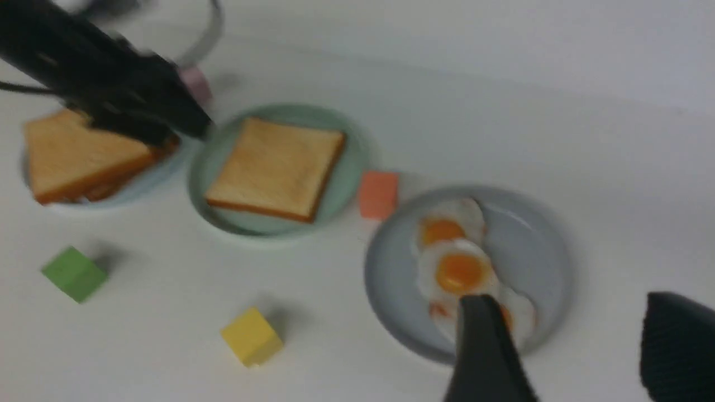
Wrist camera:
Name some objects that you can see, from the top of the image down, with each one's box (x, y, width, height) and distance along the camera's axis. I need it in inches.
- green plate: [188, 104, 180, 136]; 21.0 in
- bread slice: [24, 109, 132, 95]; 20.5 in
- bread slice: [204, 118, 141, 105]; 20.9 in
- light blue plate: [21, 136, 173, 74]; 21.5 in
- bread slice: [74, 136, 106, 67]; 20.8 in
- pink cube: [359, 171, 39, 50]; 19.1 in
- gray plate: [365, 186, 208, 178]; 18.8 in
- fried egg: [413, 198, 74, 57]; 19.4 in
- fried egg: [417, 239, 83, 71]; 17.7 in
- green cube: [42, 247, 65, 56]; 18.2 in
- fried egg: [498, 285, 39, 65]; 17.2 in
- fried egg: [428, 301, 30, 43]; 17.3 in
- yellow cube: [221, 308, 62, 59]; 16.4 in

